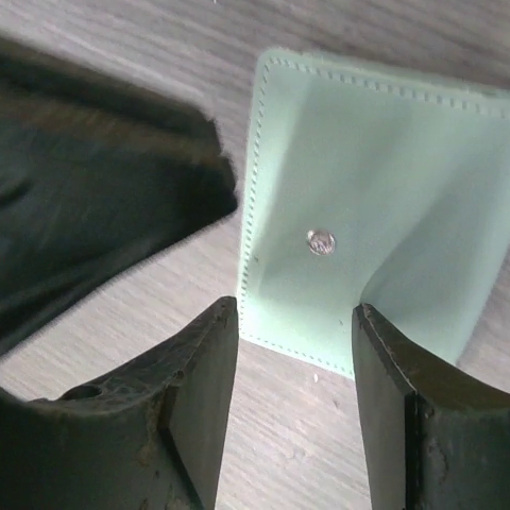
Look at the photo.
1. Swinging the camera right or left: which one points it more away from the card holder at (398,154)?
left
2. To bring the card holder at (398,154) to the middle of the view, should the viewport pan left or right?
right
